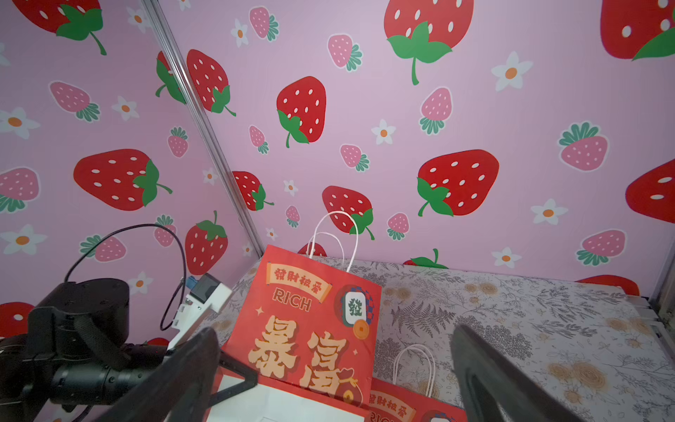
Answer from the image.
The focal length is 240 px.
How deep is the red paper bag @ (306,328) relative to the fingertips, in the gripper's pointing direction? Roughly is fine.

166 millimetres

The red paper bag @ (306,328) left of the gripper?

Yes

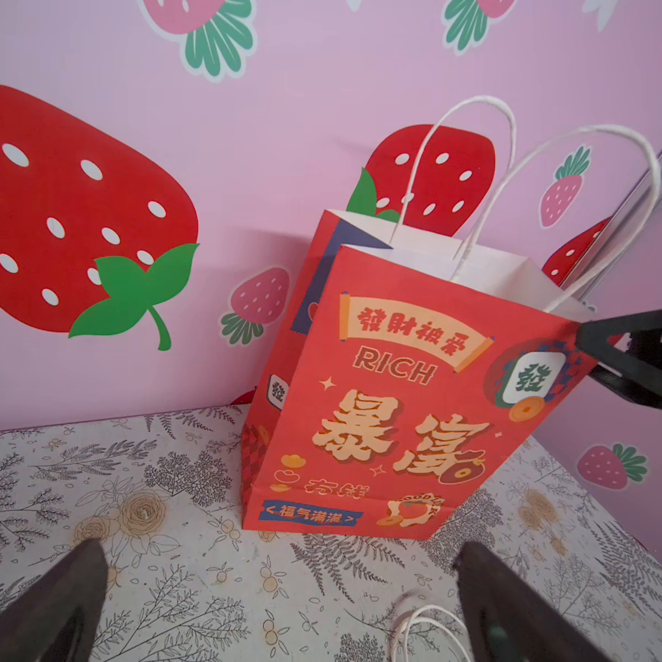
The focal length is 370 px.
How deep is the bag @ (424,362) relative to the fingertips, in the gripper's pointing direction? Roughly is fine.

146 millimetres

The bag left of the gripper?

No

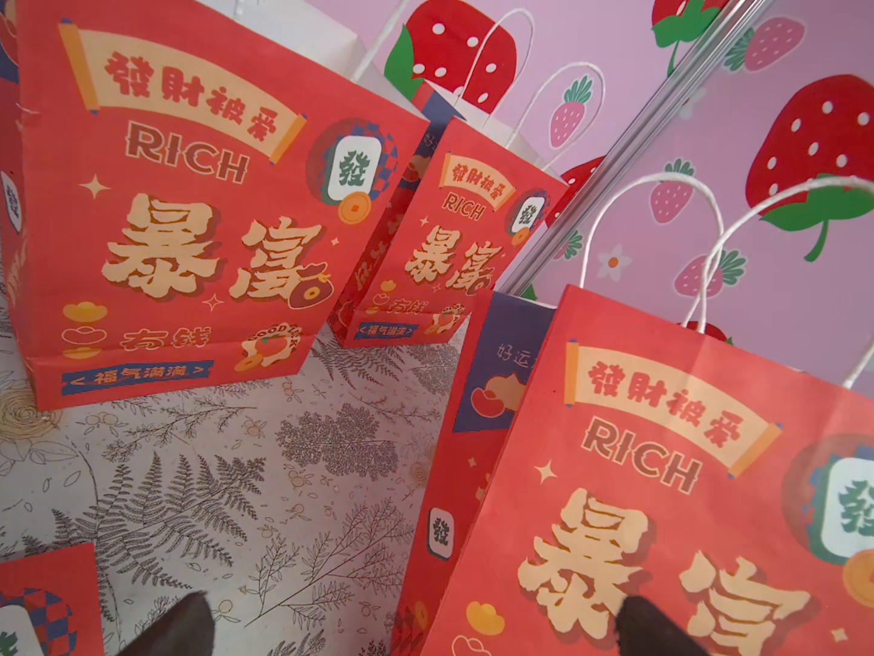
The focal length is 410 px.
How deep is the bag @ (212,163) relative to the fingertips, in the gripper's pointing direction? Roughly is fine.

184 millimetres

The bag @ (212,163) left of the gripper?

Yes

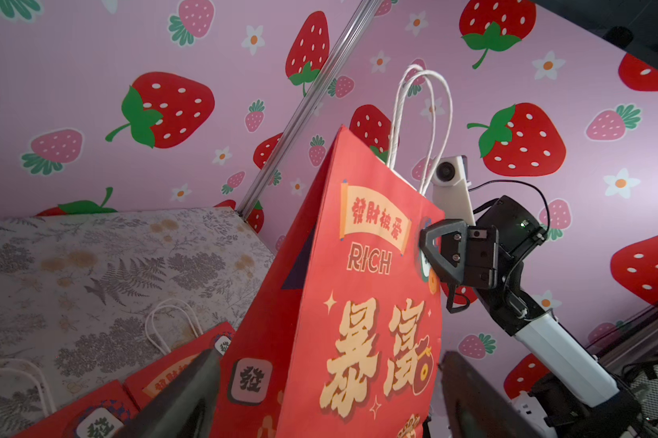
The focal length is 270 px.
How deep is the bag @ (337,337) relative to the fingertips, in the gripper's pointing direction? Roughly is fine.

46 millimetres

